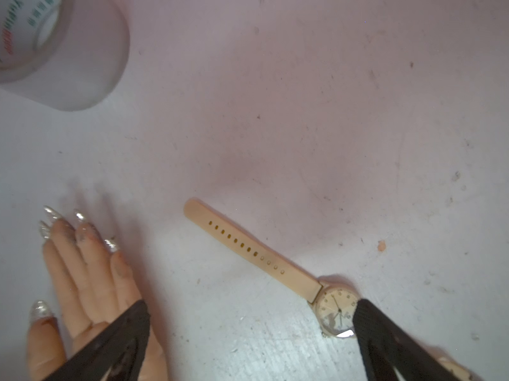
(1) How far must the fingertips go to be at the watch at column 251, row 250 in cm? Roughly is fine. Digits only.
Solution: 6
